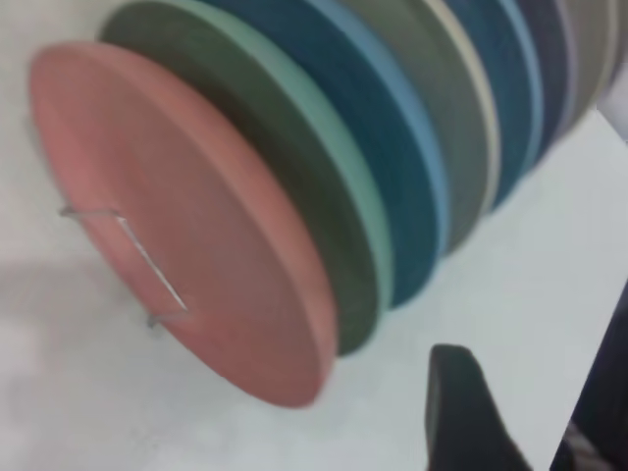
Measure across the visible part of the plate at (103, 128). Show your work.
Real size ≈ 17.5 cm
Opposite edges: (53, 46), (323, 383)
Apparent size = √((323 − 53)² + (383 − 46)²) = 432 px
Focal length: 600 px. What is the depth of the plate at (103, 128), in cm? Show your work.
Depth = focal length × real size / apparent size = 600 × 17.5 / 432 = 24.3 cm
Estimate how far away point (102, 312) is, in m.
0.368
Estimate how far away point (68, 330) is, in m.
0.359
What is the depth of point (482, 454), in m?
0.085
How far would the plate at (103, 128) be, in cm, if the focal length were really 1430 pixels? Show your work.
Depth = focal length × real size / apparent size = 1430 × 17.5 / 432 = 57.9 cm
